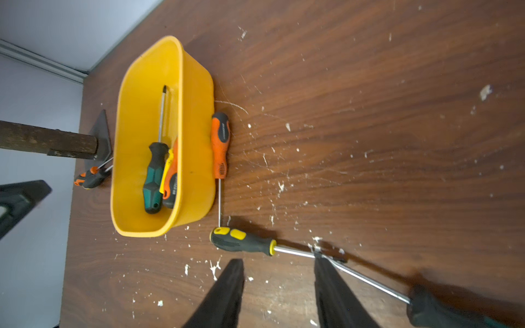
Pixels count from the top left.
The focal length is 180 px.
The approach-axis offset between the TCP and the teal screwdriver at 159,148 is 23 cm.
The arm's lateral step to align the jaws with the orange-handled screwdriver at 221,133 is 7 cm to the left.
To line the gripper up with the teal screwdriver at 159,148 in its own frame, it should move 19 cm to the left and 3 cm down.
